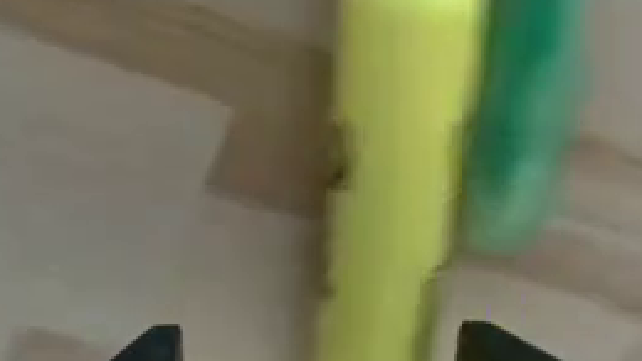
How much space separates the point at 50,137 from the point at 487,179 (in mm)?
59

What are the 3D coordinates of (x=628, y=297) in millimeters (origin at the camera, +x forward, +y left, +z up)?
(126, -47, -18)

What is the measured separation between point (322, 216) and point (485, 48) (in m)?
0.03

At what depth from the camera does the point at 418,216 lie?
98 mm

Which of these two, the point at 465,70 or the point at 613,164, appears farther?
the point at 613,164

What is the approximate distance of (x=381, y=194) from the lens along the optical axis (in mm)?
97

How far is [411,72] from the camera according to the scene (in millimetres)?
92

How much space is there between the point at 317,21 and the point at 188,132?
0.02m

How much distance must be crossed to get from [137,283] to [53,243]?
0.01 meters

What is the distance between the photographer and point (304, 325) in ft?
0.40

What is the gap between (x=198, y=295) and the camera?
0.12 meters

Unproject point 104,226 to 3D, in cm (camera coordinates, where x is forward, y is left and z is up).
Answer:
(11.3, 3.1, -0.7)

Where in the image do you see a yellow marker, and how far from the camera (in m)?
[393,161], 0.095 m

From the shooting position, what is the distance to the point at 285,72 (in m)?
0.11

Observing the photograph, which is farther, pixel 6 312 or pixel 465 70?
pixel 6 312

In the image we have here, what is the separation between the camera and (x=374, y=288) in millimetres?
102

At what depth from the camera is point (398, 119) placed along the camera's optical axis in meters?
0.09
